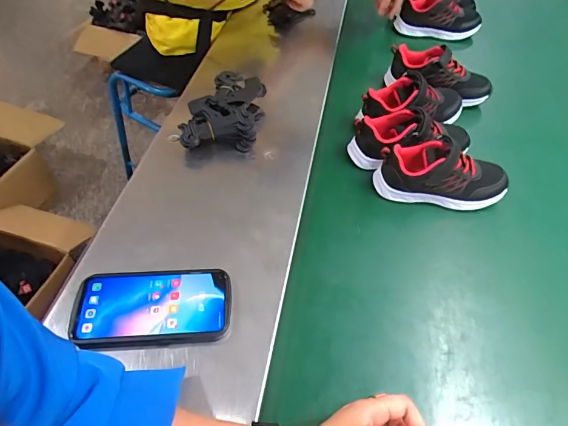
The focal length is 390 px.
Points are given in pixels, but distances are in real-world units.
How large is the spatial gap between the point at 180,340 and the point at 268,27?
0.704 metres

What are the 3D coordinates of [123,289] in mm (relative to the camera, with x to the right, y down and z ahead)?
(-177, 84, 423)

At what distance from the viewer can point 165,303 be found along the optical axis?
416mm

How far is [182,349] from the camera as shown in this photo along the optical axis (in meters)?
0.398

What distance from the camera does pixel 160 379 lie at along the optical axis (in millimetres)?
346

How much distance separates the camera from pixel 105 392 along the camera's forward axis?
302 mm

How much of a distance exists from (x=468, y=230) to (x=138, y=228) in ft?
1.460

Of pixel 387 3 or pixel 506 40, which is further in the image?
pixel 506 40

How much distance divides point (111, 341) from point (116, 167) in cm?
121.2

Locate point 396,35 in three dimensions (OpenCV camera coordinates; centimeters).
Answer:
(25.6, -40.5, 87.8)

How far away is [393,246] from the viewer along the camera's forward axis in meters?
0.520

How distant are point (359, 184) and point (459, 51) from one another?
1.570 ft

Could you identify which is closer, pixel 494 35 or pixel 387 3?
pixel 387 3

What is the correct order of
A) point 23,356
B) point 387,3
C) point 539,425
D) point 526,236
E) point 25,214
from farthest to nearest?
point 25,214 → point 387,3 → point 526,236 → point 539,425 → point 23,356

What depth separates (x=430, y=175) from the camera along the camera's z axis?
1.719 feet

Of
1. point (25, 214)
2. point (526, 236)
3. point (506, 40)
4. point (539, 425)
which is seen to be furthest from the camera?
point (25, 214)

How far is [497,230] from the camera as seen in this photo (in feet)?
1.742

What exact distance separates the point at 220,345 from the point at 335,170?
0.316m

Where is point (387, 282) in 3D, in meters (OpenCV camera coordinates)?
(0.131, 0.088, 0.486)

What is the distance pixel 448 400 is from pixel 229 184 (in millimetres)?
377

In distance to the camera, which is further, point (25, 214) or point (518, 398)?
point (25, 214)

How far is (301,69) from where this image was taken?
2.892ft

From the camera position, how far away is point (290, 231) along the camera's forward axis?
1.618 ft
